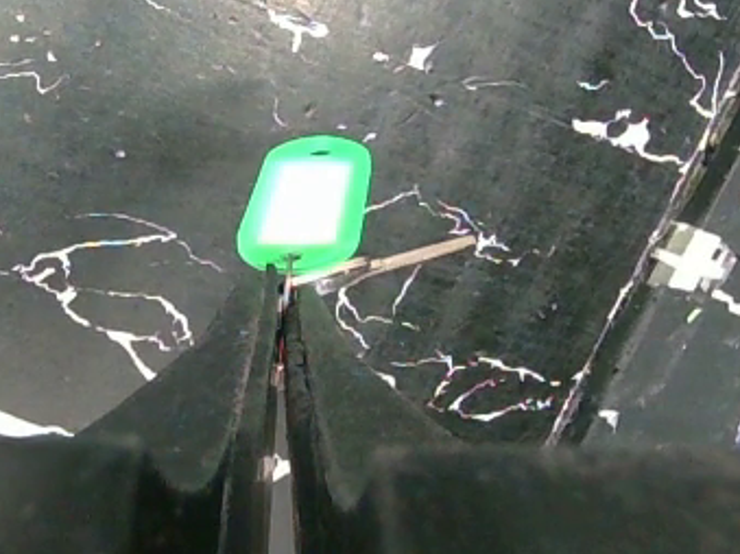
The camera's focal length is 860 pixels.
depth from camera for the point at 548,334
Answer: Maybe 27.7 centimeters.
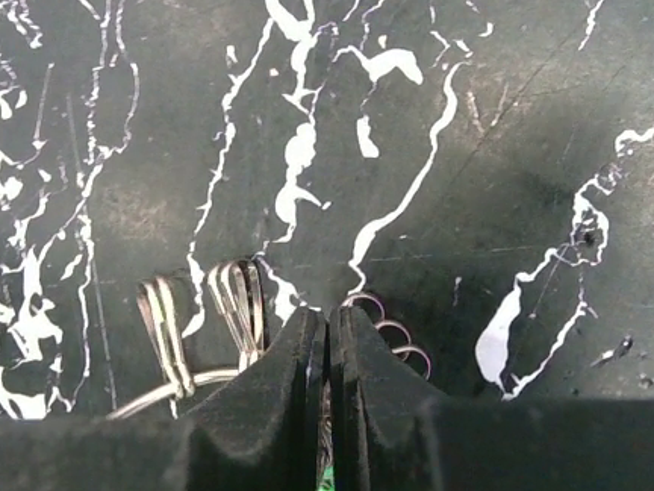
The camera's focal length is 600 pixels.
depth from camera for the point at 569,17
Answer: Maybe 14.0 centimeters.
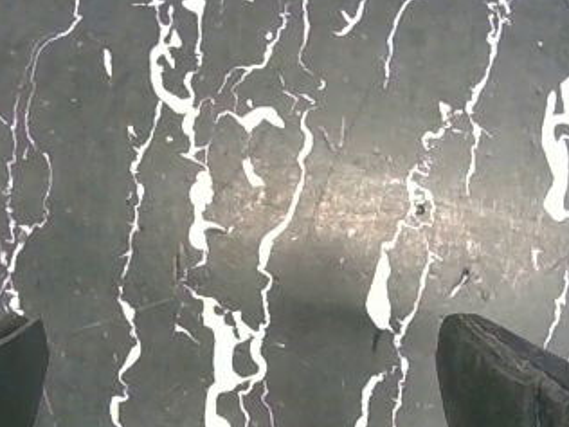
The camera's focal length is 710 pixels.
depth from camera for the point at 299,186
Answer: Maybe 25.9 centimeters.
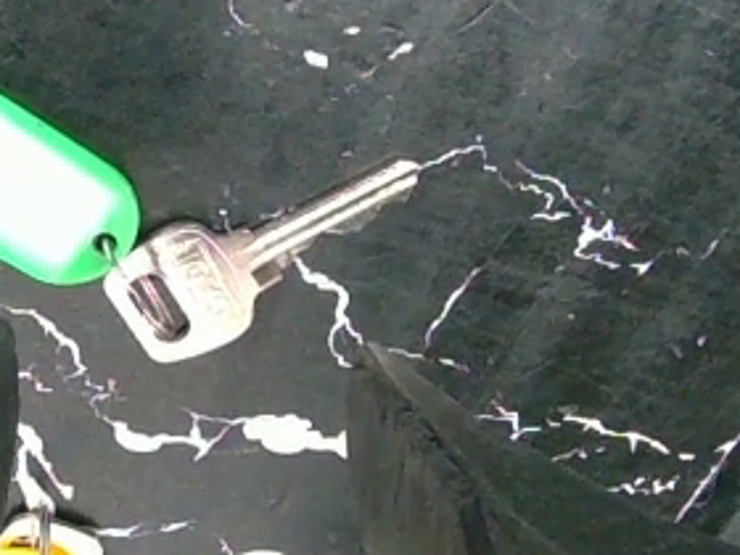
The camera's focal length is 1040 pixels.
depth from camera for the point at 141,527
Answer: Maybe 19.1 centimeters.
